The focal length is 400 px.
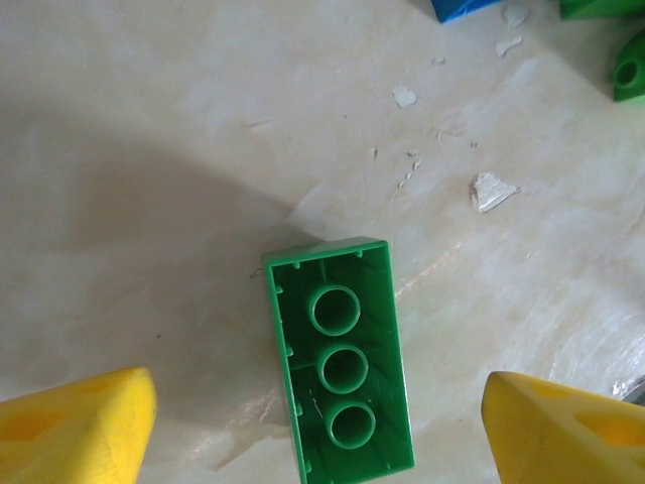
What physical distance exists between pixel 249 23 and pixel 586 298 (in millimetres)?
147

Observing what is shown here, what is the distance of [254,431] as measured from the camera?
12.2 cm

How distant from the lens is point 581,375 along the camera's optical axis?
147mm

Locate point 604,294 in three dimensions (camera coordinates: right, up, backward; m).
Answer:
(0.107, -0.018, -0.145)

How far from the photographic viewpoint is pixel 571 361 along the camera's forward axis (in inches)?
5.71

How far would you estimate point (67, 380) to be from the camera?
0.110m

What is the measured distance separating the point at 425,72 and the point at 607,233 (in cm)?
9.0

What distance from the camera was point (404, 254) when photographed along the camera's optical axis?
0.127 m

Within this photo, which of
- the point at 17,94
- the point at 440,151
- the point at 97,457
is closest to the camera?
the point at 97,457

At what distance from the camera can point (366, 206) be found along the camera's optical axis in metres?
0.123

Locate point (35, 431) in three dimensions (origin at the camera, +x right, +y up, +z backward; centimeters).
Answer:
(-5.2, -3.4, -7.2)

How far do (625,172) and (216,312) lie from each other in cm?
15.1

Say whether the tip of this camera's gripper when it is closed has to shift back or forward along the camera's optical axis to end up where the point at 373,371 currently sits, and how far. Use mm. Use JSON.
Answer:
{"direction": "forward", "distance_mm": 22}

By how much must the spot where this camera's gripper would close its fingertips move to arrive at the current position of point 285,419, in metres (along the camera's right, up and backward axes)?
(-0.010, -0.020, -0.030)

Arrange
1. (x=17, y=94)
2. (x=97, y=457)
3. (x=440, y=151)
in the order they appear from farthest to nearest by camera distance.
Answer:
(x=440, y=151)
(x=17, y=94)
(x=97, y=457)

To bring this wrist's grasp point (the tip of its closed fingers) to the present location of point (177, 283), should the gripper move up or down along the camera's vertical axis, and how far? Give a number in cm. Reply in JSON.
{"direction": "up", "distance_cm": 2.3}

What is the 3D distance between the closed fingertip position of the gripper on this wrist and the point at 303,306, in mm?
26

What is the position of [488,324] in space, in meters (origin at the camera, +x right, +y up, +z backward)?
(0.059, -0.027, -0.136)

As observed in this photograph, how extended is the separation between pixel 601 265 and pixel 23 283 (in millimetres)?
187

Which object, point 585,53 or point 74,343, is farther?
point 585,53

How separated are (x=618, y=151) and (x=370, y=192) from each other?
0.095 metres

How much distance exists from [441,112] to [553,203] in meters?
0.052

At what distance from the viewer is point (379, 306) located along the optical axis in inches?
4.16

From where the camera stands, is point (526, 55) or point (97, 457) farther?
point (526, 55)

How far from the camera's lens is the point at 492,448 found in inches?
3.56

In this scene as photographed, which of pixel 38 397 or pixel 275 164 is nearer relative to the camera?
pixel 38 397

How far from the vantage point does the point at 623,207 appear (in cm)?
14.3
